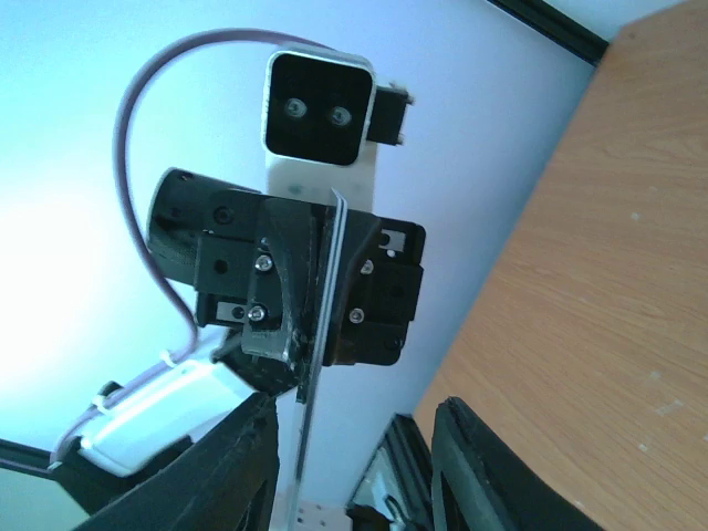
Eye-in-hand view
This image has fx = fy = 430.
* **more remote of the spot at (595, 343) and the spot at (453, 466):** the spot at (595, 343)
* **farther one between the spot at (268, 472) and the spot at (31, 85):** the spot at (31, 85)
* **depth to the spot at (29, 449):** 740 mm
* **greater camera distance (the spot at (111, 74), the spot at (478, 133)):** the spot at (478, 133)
